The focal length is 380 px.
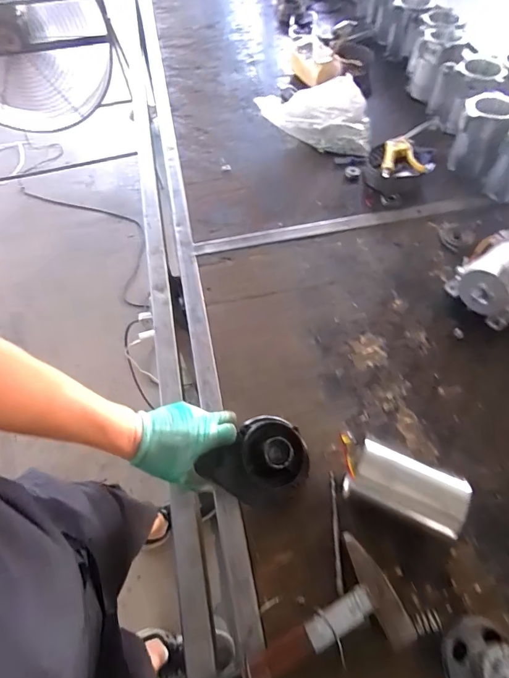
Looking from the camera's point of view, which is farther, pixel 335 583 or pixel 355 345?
pixel 355 345

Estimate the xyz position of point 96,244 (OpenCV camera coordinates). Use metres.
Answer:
(-0.779, -0.468, 1.889)

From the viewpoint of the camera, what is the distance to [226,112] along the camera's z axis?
1042 mm

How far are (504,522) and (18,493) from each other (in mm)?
605

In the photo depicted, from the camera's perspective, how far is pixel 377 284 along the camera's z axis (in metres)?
0.730

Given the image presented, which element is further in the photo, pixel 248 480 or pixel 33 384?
pixel 248 480

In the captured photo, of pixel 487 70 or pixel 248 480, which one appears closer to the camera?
pixel 248 480

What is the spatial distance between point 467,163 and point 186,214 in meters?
0.626

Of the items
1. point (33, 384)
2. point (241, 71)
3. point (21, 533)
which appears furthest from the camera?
point (241, 71)

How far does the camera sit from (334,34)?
114.3 centimetres

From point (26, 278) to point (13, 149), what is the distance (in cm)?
95.4

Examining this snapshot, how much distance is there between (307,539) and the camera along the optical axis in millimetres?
527

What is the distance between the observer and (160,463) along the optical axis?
19.05 inches

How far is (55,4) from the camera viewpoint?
156.9 centimetres

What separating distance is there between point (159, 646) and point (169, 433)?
2.817ft

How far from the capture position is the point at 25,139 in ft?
7.091

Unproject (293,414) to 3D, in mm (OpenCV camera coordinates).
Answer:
(61, 119, 609)

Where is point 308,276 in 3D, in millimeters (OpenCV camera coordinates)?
(106, -123, 749)

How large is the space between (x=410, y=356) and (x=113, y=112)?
219.6cm

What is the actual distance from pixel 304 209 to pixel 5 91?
184.7 centimetres

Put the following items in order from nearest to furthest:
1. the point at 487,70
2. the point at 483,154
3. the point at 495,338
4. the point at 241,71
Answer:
the point at 495,338, the point at 483,154, the point at 487,70, the point at 241,71

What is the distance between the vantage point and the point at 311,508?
547 millimetres

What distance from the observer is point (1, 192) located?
1.931 metres
